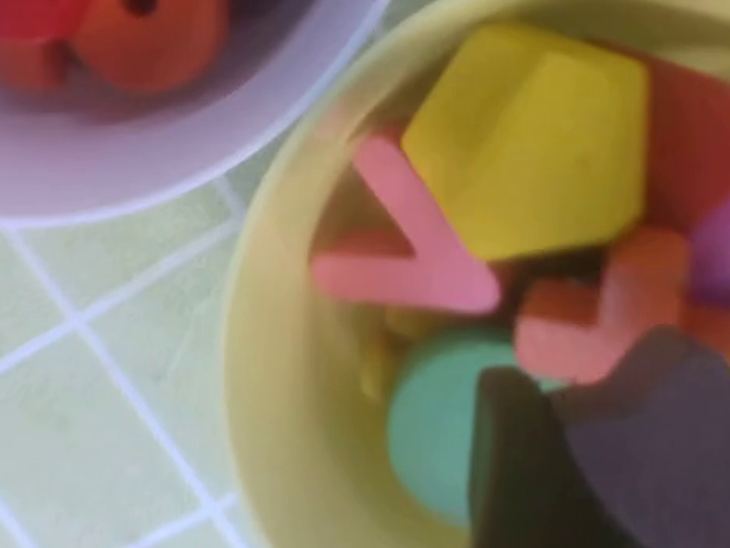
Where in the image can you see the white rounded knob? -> Not in frame
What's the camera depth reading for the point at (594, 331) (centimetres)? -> About 15.6 centimeters
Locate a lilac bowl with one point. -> (216, 140)
